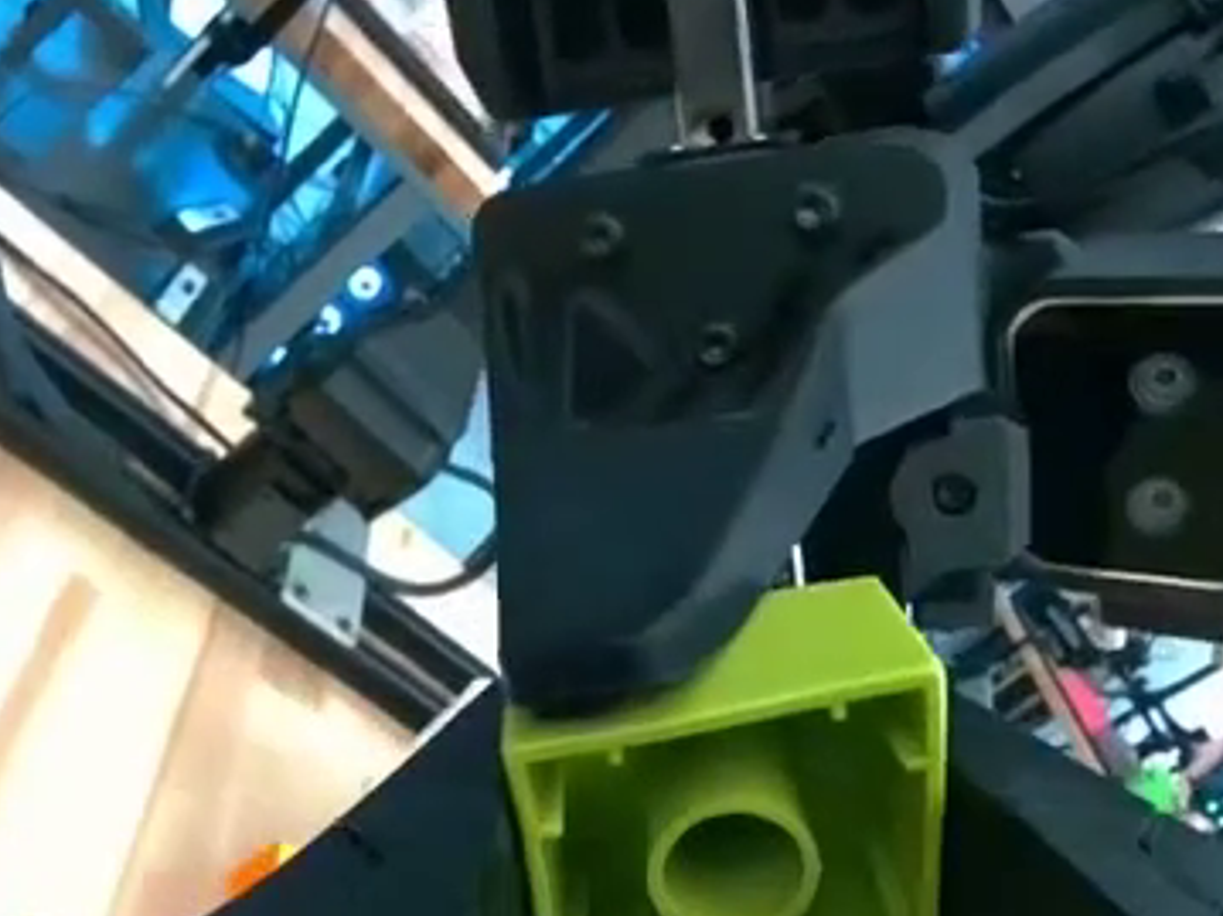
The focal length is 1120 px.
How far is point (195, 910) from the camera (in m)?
0.445
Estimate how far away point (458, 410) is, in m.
0.529
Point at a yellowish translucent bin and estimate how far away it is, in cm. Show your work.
Pixel: (727, 808)
Edge pixels: (525, 852), (943, 794)
Span in pixels = √((943 − 525)² + (852 − 794)²) = 422 px
True span ≈ 3.2 cm
Depth = focal length × true span ÷ span in pixels = 1120 × 3.2 ÷ 422 = 8.5 cm
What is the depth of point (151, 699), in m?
0.492
